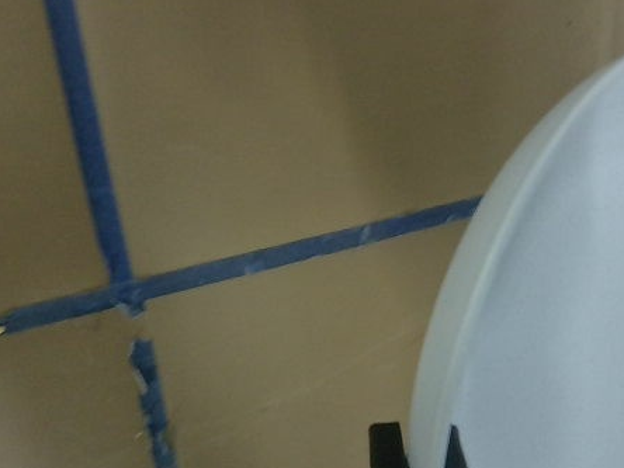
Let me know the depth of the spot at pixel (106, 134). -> The depth is 23.5 centimetres.
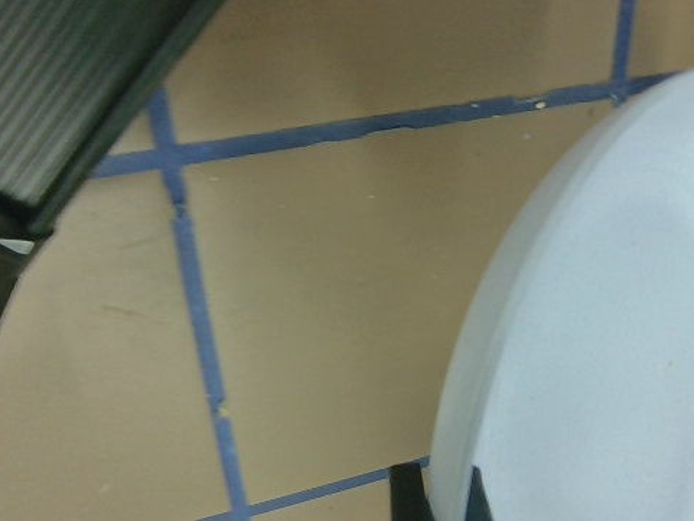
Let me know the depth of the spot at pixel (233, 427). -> The depth is 39.6 centimetres.
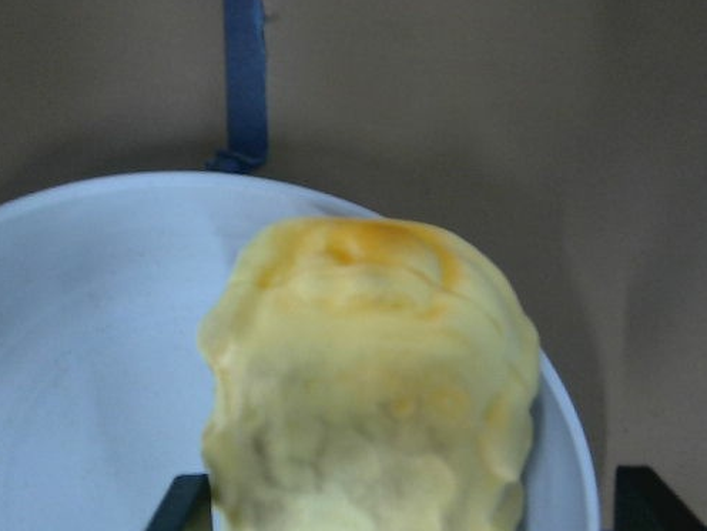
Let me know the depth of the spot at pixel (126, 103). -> The depth is 16.3 centimetres.
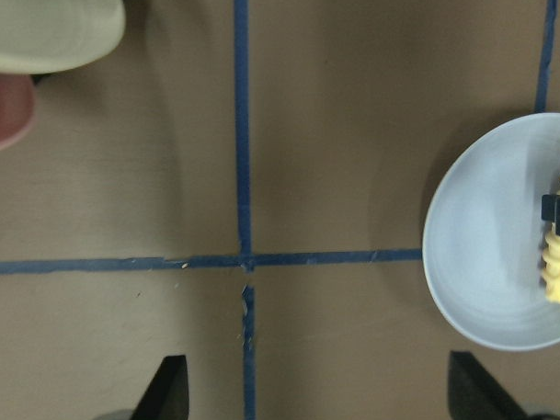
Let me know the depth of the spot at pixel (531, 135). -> The depth is 36.4 centimetres.
